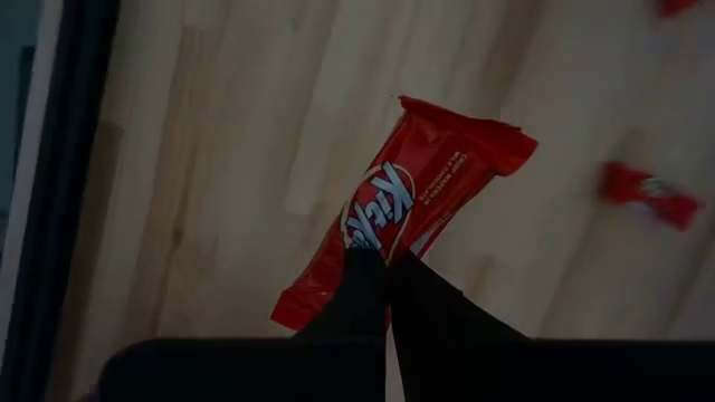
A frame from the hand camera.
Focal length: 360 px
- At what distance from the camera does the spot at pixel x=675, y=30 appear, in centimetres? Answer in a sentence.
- The range from the camera to the spot at pixel x=675, y=30 is 28.5 centimetres.
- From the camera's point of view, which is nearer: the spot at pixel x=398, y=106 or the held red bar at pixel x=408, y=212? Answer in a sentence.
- Measured from the camera, the closer of the spot at pixel x=398, y=106 and the held red bar at pixel x=408, y=212 is the held red bar at pixel x=408, y=212.
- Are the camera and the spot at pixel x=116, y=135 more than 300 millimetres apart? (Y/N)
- N
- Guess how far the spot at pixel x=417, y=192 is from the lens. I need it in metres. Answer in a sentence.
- The spot at pixel x=417, y=192 has a depth from the camera of 0.102 metres.
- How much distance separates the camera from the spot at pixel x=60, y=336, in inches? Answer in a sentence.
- The range from the camera to the spot at pixel x=60, y=336 is 10.4 inches.
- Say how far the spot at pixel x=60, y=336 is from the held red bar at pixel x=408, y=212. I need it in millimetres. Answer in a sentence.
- The spot at pixel x=60, y=336 and the held red bar at pixel x=408, y=212 sit about 302 millimetres from each other.
